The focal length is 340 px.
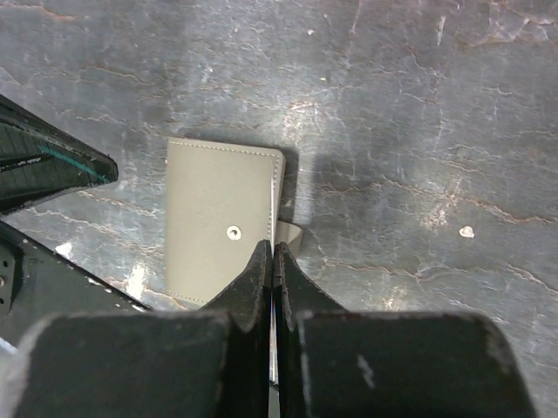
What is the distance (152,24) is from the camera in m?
0.216

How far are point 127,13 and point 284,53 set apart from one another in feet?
0.369

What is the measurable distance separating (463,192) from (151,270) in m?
0.215

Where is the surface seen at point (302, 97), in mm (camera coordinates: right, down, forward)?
(14, -64, 194)

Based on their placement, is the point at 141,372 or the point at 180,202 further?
the point at 180,202

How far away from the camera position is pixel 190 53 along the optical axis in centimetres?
21.1

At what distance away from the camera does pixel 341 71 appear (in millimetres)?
184

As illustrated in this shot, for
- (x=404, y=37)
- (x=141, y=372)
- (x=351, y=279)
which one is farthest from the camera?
(x=351, y=279)

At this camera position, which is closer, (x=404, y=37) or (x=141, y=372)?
(x=141, y=372)

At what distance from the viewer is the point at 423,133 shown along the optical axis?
0.581 ft

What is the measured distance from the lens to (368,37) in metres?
0.176

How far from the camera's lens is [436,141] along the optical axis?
176 millimetres

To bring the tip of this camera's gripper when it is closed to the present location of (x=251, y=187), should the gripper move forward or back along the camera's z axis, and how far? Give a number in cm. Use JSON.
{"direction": "forward", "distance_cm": 4.6}

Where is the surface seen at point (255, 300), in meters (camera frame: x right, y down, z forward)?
(-0.006, 0.023, 0.087)

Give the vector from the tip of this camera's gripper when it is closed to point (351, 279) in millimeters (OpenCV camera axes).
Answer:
(47, 24, 56)

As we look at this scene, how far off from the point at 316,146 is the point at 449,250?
0.093 m

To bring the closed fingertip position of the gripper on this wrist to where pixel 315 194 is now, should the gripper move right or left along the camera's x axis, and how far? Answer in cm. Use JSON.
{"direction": "right", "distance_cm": 2.4}

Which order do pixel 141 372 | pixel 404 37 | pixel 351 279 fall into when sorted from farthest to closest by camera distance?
pixel 351 279
pixel 404 37
pixel 141 372

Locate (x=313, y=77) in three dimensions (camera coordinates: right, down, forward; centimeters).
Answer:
(2.0, -7.4, 19.0)

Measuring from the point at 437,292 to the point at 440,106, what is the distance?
0.330 feet

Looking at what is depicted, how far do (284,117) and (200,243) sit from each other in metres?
0.092

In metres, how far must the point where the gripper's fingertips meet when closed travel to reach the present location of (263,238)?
0.052

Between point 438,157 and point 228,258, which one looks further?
point 228,258

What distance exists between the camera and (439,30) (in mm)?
165

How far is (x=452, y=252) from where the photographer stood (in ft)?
0.603

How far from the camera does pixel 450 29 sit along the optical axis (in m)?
0.164

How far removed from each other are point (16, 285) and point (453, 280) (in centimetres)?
35.3
